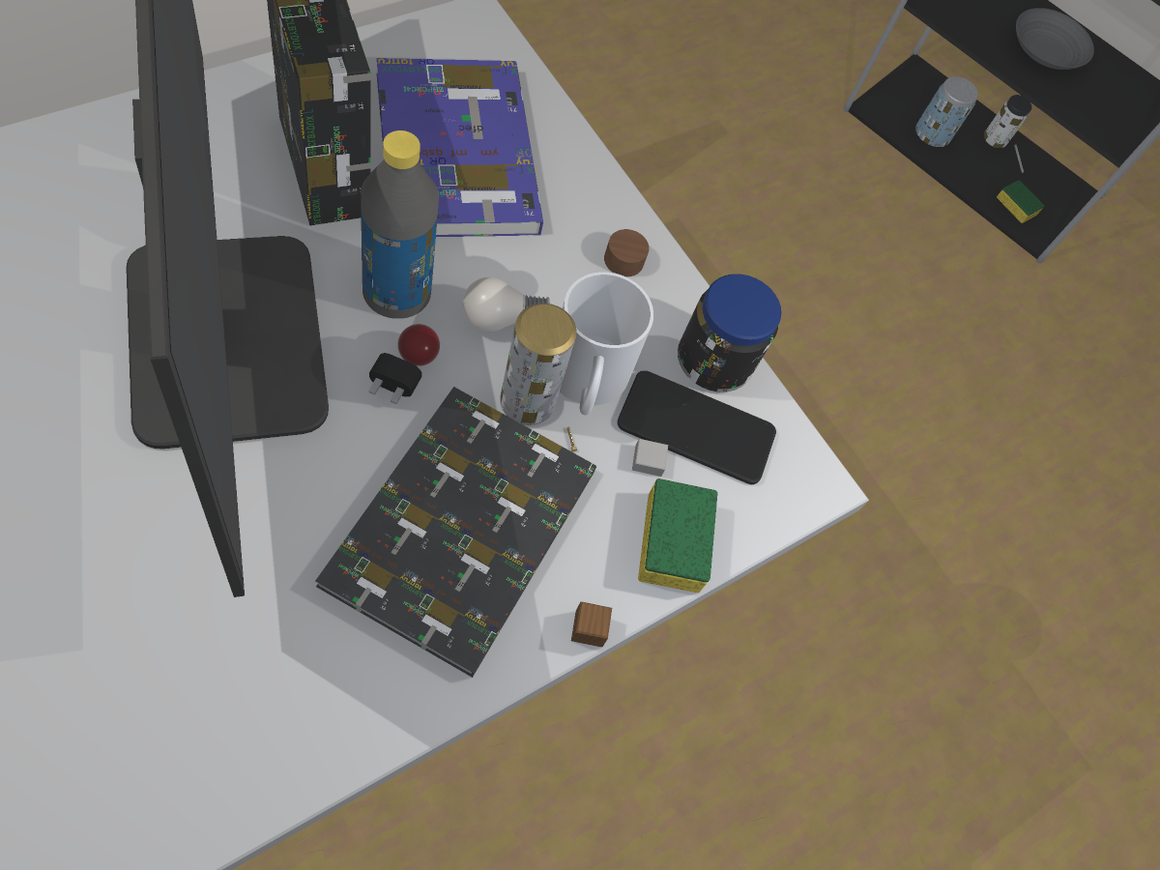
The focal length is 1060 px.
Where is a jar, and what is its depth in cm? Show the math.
Position in the image: (729, 333)
Edge pixels: (702, 387), (756, 279)
Apparent size = √((756 - 702)² + (387 - 279)²) = 121 px
Actual size ≈ 11.7 cm
Distance from the camera = focal length · actual size / apparent size = 1060 · 11.7 / 121 = 102.5 cm
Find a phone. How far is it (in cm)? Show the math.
Position in the image: (697, 426)
Edge pixels: (627, 397), (767, 456)
Apparent size = √((767 - 627)² + (456 - 397)²) = 152 px
Actual size ≈ 14.7 cm
Distance from the camera = focal length · actual size / apparent size = 1060 · 14.7 / 152 = 102.5 cm
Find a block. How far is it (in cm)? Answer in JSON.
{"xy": [650, 457], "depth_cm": 99.9}
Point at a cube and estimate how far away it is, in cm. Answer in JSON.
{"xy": [592, 624], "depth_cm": 90.2}
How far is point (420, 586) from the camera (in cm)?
90.5
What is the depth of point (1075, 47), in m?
2.268
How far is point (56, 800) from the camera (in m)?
0.796
